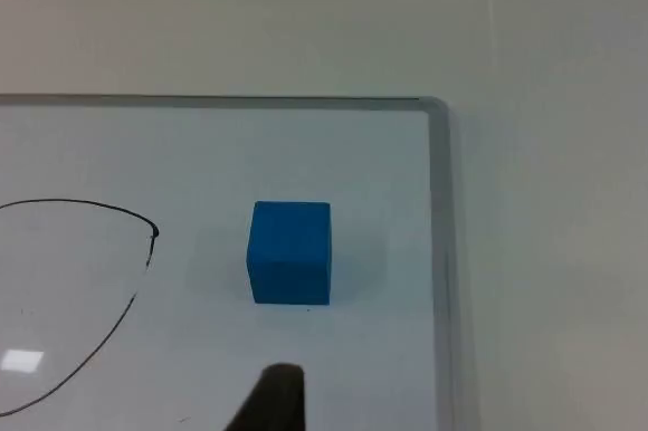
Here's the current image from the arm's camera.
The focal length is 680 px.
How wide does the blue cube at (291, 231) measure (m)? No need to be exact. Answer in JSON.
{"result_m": 0.05}

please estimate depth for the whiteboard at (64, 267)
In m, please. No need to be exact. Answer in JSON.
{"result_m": 0.48}

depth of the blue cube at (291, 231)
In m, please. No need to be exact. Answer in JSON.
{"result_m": 0.43}

